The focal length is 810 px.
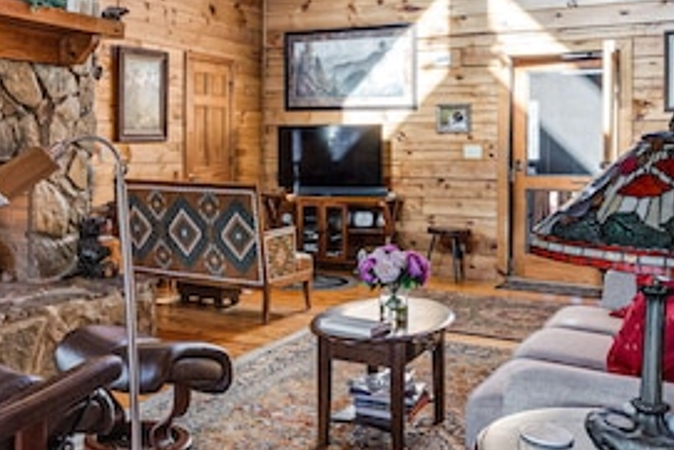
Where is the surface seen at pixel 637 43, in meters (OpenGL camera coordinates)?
(2.37, 1.48, -6.89)

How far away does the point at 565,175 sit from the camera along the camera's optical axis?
7275 mm

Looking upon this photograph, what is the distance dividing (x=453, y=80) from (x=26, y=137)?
4301 millimetres

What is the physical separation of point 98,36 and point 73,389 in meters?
2.94

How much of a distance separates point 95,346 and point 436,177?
16.8 feet

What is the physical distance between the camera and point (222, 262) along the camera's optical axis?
5.31 meters

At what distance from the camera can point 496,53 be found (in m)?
7.34

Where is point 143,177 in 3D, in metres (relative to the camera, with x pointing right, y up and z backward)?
(-1.62, 0.39, -6.57)

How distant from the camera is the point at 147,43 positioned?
21.5ft

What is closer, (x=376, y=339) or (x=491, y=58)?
(x=376, y=339)

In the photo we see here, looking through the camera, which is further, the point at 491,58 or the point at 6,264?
the point at 491,58

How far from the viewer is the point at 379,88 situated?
7.82 m

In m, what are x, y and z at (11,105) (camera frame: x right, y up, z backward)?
(-1.81, 0.66, -4.26)

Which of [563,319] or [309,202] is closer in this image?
[563,319]

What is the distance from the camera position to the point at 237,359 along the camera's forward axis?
4590 mm

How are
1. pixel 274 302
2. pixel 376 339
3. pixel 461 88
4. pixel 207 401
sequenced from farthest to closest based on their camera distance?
pixel 461 88 → pixel 274 302 → pixel 207 401 → pixel 376 339

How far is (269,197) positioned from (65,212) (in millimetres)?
2815

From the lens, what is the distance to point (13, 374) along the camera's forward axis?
2545 mm

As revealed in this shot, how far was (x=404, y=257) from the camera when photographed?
3567 mm

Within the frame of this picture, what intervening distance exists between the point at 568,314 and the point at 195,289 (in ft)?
9.95

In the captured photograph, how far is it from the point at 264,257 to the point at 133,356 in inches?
117

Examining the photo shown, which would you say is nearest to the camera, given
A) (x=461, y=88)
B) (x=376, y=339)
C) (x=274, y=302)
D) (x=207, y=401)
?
(x=376, y=339)

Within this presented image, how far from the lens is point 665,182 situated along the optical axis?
1.65 metres
